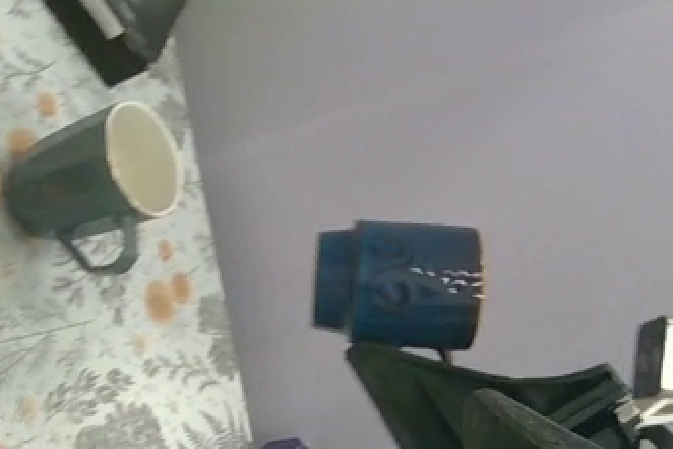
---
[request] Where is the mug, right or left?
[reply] left
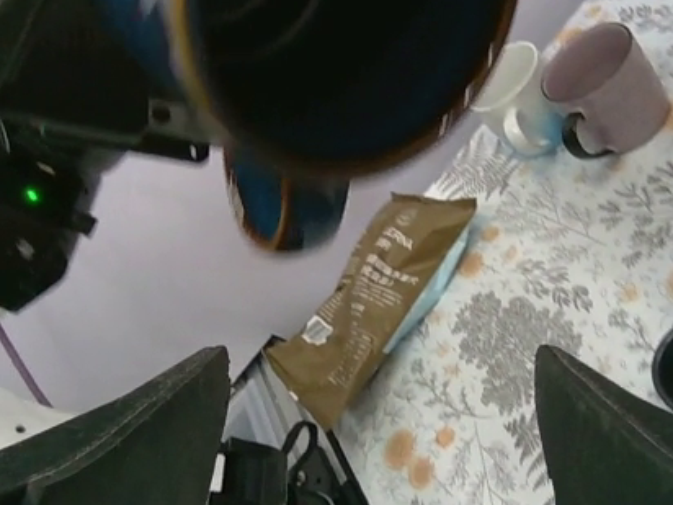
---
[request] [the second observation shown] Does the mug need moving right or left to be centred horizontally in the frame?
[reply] left
